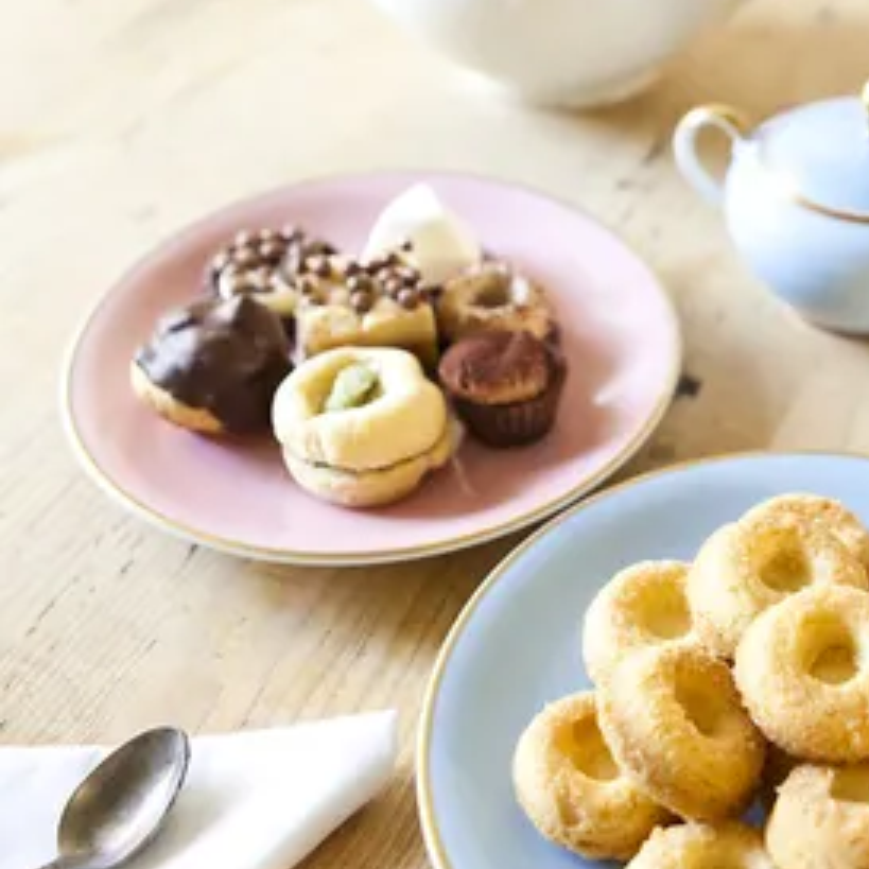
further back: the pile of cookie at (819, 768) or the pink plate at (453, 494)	The pink plate.
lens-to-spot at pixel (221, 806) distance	67.7 cm.
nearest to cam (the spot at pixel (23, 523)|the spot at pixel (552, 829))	The spot at pixel (552, 829).
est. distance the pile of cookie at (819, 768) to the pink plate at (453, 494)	19.3 cm.
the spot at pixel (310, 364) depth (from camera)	79.0 cm.
